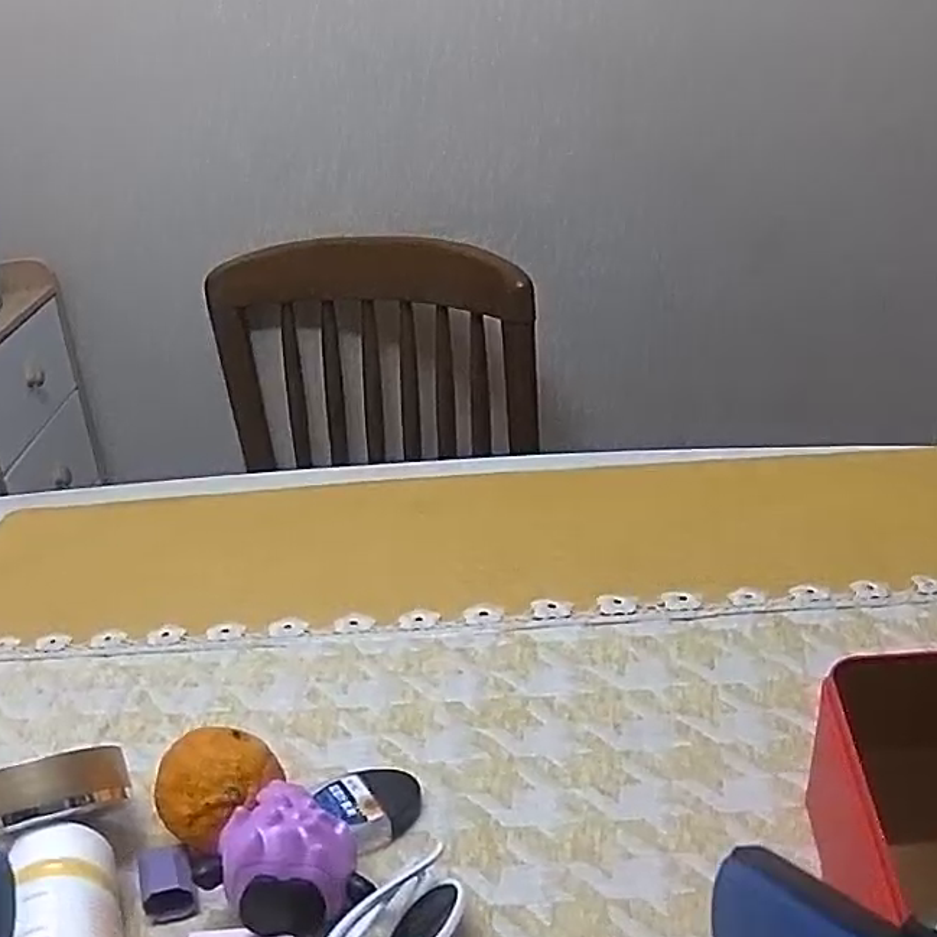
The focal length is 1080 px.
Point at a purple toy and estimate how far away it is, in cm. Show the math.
Location: (290, 865)
Edge pixels: (237, 915), (333, 818)
Span in pixels = sqrt((333 - 237)^2 + (915 - 818)^2) = 136 px
Physical span ≈ 5.1 cm
Distance from the camera = focal length * physical span / span in pixels = 1080 * 5.1 / 136 = 40.5 cm
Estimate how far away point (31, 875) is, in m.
0.383
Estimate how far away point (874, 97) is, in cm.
113.9
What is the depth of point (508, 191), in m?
1.255
